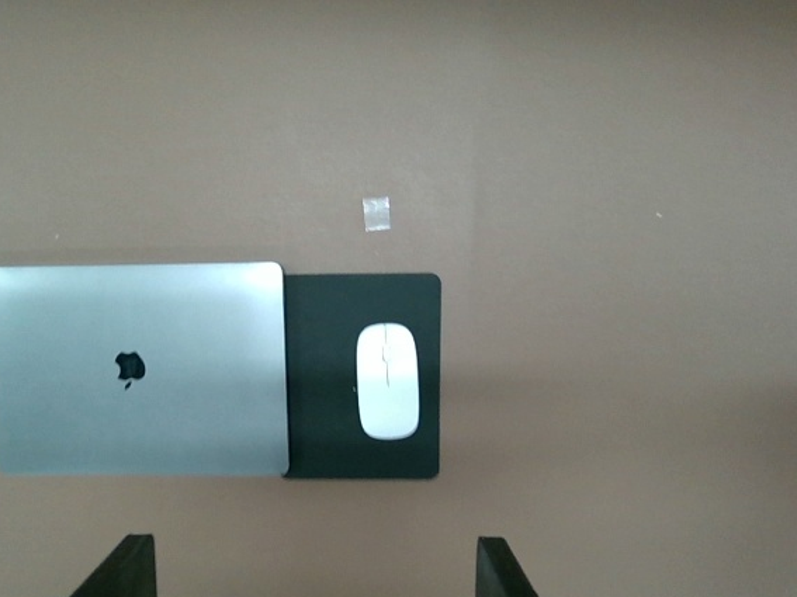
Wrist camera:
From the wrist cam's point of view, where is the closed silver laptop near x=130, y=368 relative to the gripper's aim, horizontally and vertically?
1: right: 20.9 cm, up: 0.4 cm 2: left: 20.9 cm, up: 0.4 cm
2: left: 20.9 cm, up: 0.4 cm
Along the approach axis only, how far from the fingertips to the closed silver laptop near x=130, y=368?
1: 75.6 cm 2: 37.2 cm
2: 37.2 cm
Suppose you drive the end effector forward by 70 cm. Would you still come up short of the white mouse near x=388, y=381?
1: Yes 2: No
2: No
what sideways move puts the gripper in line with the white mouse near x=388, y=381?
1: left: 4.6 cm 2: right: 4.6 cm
2: right: 4.6 cm
